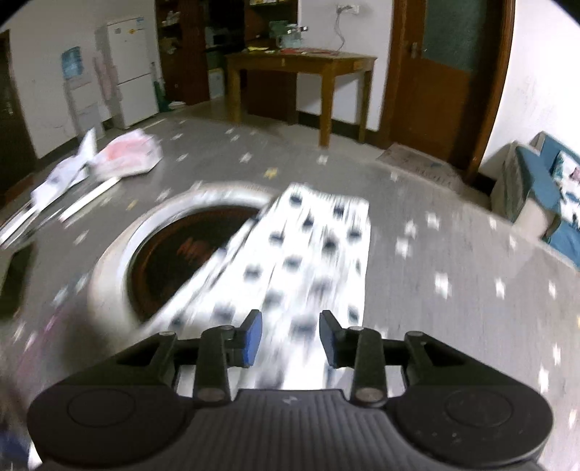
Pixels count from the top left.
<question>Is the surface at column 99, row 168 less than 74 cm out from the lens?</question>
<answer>Yes</answer>
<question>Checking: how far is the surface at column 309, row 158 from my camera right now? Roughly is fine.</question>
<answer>49 cm</answer>
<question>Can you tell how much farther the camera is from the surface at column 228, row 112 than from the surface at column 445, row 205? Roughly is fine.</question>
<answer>233 cm</answer>
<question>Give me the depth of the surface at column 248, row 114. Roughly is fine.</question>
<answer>266 cm</answer>
